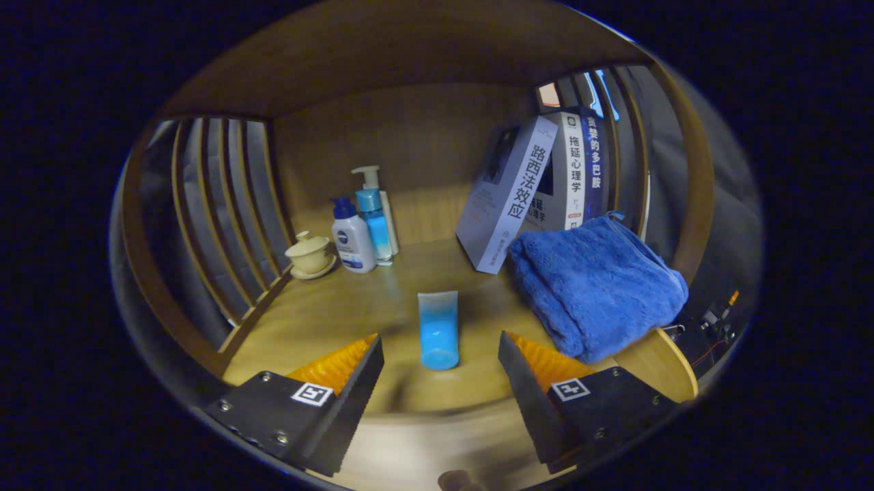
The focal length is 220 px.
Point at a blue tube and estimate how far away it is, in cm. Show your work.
Pixel: (439, 329)
Endpoints: (419, 331), (458, 330)
Apparent size = sqrt((458 - 419)^2 + (331 - 330)^2) = 39 px
Actual size ≈ 3.4 cm
Distance from the camera = focal length * actual size / apparent size = 220 * 3.4 / 39 = 19.2 cm
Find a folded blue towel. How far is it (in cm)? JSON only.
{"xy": [597, 285], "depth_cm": 15.7}
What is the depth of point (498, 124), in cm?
34.8
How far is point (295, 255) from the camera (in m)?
0.305
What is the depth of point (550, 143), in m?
0.223
